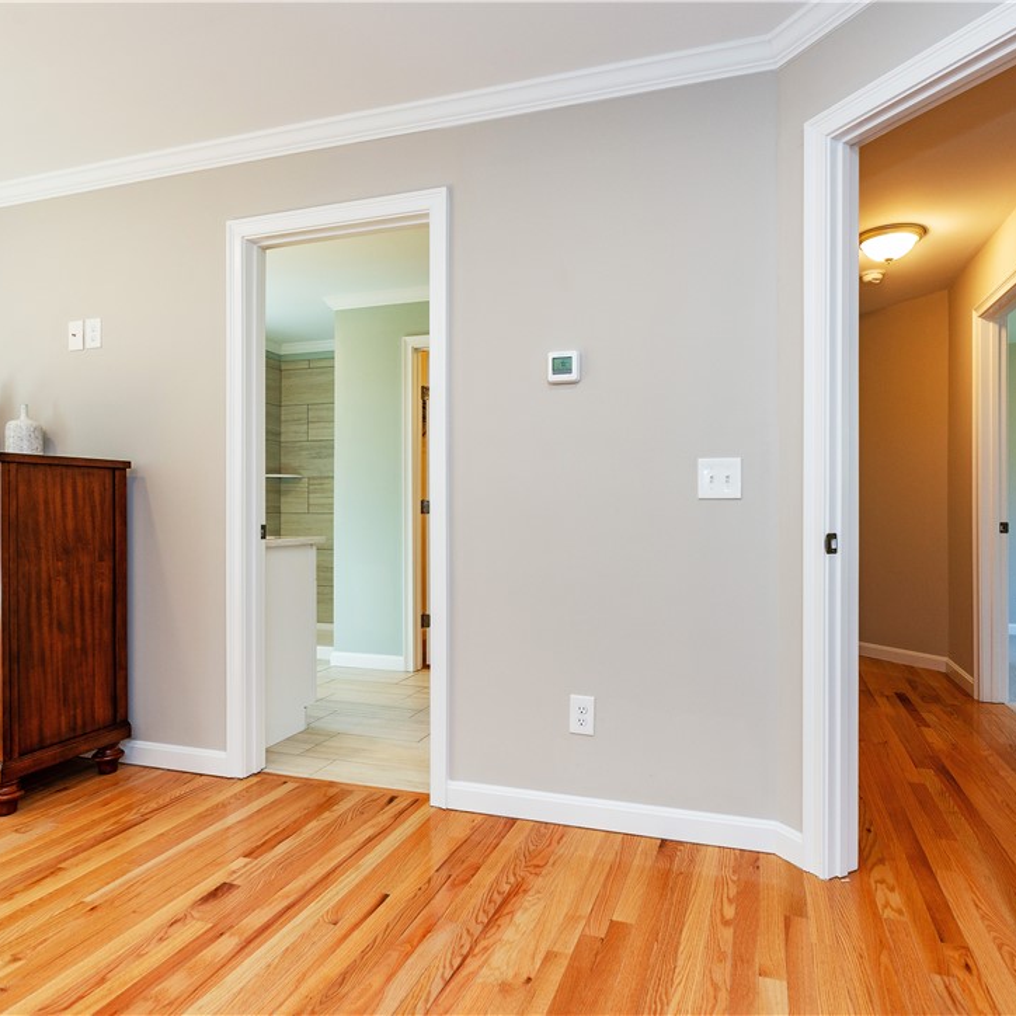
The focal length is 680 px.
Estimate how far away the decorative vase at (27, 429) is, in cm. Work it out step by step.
Endpoints: (25, 404), (25, 454)
Actual size ≈ 19.1 cm
Size in pixels = 454 - 404 = 50 px
Depth = focal length · actual size / size in pixels = 680 · 19.1 / 50 = 259.8 cm
